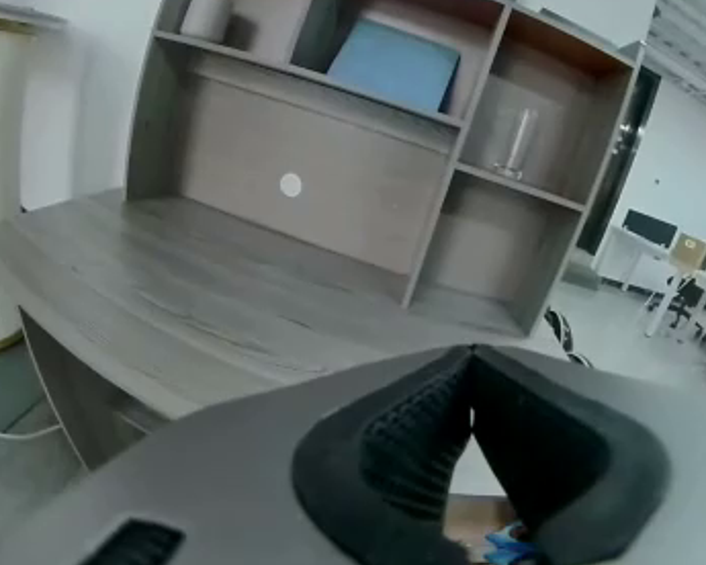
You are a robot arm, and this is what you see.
What's the camera depth reading for pixel (647, 70)?
A. 176.1 centimeters B. 101.9 centimeters
A.
In terms of depth, which comes first from the camera: pixel (455, 330) or pixel (481, 84)?
A. pixel (455, 330) B. pixel (481, 84)
B.
Tell me: pixel (694, 166) or pixel (565, 168), which is nearer the camera?
A. pixel (565, 168) B. pixel (694, 166)
A.
Give me the depth of pixel (336, 281).
A. 59.9 centimeters B. 119.9 centimeters
A.
how far away is pixel (353, 303) from the camera in this shot
A. 54.5 centimeters B. 102.4 centimeters
A.
Q: distance between pixel (647, 70) and pixel (455, 330)?
A. 1691.7 centimeters B. 391.5 centimeters C. 813.8 centimeters D. 188.3 centimeters
B.
